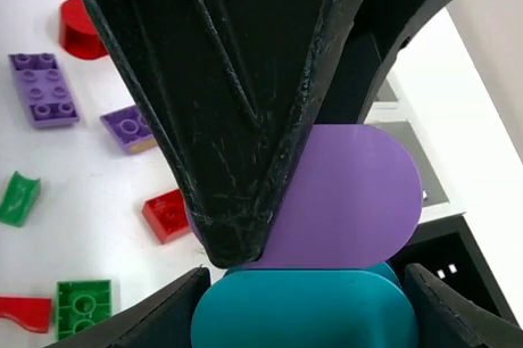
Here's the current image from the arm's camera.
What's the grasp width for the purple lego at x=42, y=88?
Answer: ~1.4 inches.
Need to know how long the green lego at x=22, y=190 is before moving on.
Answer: ~1.3 inches.
